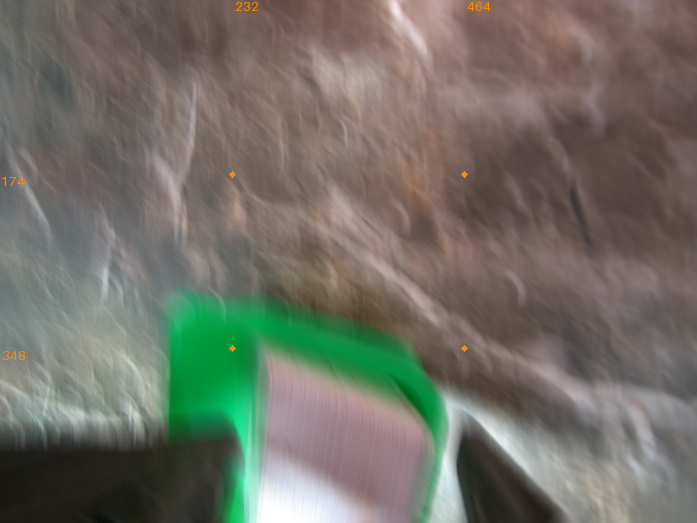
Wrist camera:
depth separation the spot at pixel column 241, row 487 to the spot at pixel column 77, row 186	0.052 meters
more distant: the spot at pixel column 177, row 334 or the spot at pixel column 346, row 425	The spot at pixel column 177, row 334
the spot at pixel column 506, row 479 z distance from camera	0.067 meters
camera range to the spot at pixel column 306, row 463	0.084 meters
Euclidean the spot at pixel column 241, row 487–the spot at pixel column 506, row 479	0.106 meters
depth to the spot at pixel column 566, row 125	0.094 meters
